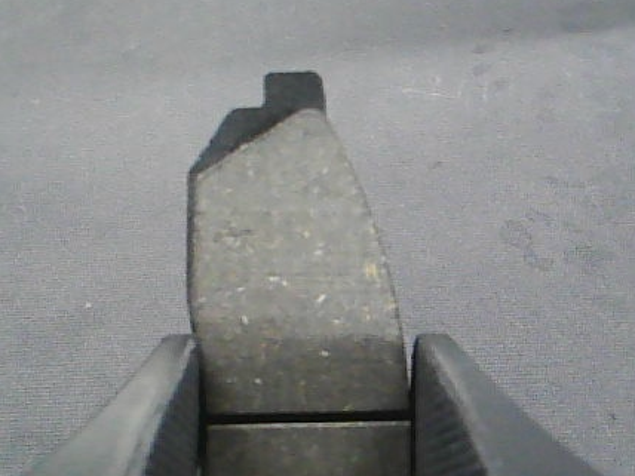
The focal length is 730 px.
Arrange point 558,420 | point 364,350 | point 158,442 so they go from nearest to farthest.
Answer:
point 158,442 < point 364,350 < point 558,420

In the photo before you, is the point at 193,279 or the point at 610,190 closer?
the point at 193,279

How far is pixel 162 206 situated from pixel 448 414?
1.413ft

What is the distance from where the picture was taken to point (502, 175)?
50.7 centimetres

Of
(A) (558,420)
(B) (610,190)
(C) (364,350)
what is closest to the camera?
(C) (364,350)

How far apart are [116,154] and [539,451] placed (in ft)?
1.663

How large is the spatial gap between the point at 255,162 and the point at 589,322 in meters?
0.333

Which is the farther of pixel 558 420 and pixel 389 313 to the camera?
pixel 558 420

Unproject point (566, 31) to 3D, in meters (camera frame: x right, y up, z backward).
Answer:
(0.212, 0.176, -0.625)

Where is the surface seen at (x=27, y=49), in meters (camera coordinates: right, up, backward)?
(-0.267, 0.174, -0.667)

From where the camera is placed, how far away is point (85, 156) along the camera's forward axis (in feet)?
1.814

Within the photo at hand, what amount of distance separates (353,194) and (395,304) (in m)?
0.022

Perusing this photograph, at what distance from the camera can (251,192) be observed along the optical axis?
13.3 centimetres

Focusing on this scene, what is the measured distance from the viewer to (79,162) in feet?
1.803

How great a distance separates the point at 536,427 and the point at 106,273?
0.410 meters

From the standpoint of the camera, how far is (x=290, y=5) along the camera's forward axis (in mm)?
692

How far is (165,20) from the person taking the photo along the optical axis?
690 millimetres

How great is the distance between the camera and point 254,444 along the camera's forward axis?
0.119m

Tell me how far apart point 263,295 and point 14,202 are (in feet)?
1.479

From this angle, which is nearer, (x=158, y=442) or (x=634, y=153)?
(x=158, y=442)

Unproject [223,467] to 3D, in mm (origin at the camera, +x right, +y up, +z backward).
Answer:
(-15, -37, -118)

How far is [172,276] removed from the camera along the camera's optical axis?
0.464m

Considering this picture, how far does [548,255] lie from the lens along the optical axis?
45.4cm
